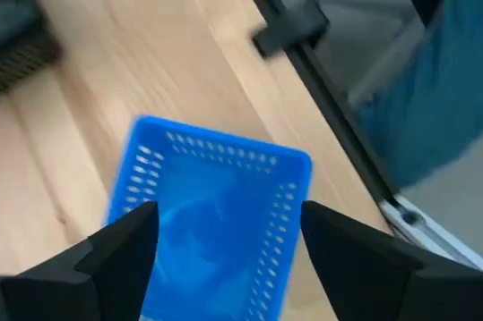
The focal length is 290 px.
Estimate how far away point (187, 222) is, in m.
0.235
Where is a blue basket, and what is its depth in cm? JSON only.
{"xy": [225, 181], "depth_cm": 23.6}
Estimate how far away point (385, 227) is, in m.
0.221
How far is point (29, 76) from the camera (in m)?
0.253
